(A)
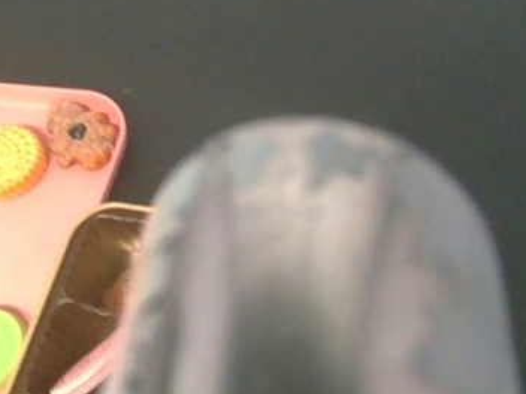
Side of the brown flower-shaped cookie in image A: left.
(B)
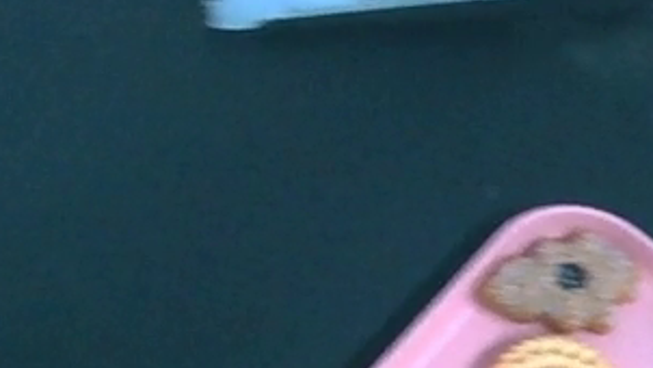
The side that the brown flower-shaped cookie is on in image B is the right.
